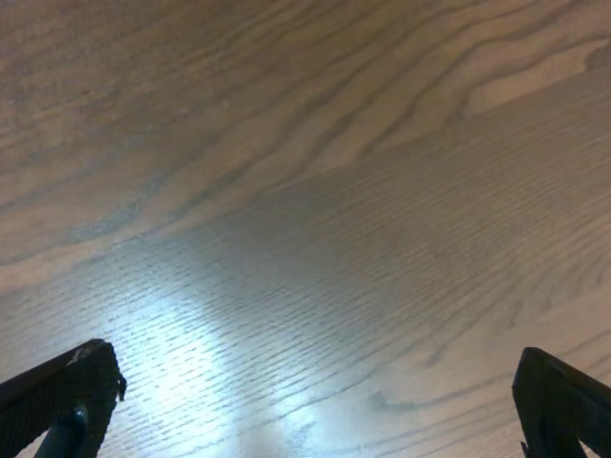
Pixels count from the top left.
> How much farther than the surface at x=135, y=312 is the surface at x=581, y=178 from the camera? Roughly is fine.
2 in, approximately.
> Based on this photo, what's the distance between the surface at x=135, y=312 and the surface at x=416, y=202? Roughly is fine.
Around 8 in, point to point.
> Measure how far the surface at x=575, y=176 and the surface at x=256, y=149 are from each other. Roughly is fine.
About 10 in apart.
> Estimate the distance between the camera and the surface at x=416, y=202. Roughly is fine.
The camera is 11 in from the surface at x=416, y=202.
